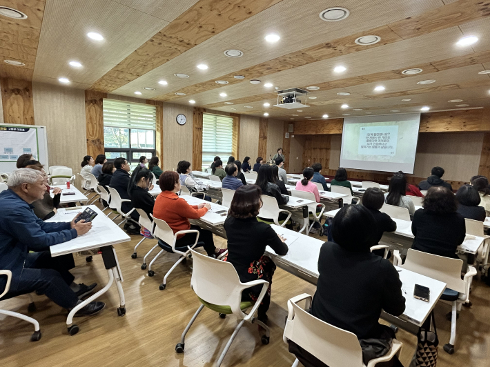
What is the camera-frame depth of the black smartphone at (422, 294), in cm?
147.3
